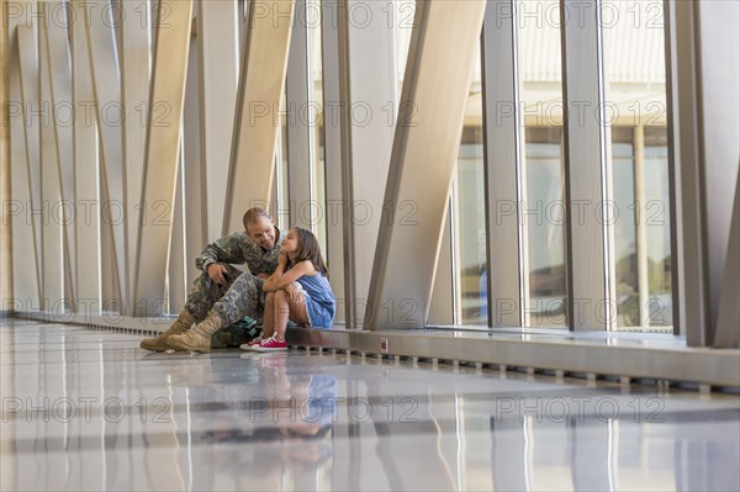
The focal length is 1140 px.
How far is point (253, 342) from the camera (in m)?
10.344
